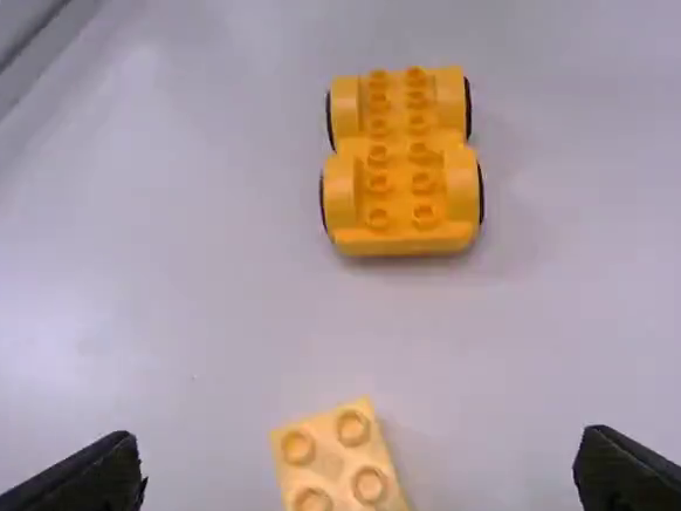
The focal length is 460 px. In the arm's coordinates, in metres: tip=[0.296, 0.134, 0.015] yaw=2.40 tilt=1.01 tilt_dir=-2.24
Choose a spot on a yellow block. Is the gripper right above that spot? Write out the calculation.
Yellow block: at (344, 501)
Going straight down, the gripper lands at: (374, 480)
Error right in the image: about -0.008 m
Error up in the image: about -0.005 m
Image right, in the arm's axes = (cos(yaw), sin(yaw)) = (cos(2.40), sin(2.40)) = (-0.737, 0.675)
Image up, in the arm's axes = (-sin(yaw), cos(yaw)) = (-0.675, -0.737)
Move = error right * image right + error up * image up = -0.008 * (-0.737, 0.675) + (-0.005) * (-0.675, -0.737) = (0.009, -0.002) m
Target = tip + move = (0.296, 0.134) + (0.009, -0.002) = (0.305, 0.132) m
Length of the move = sqrt(0.009^2 + (-0.002)^2) = 0.009 m
Lined up (within 0.02 m)? 0.009 < 0.02, so yes
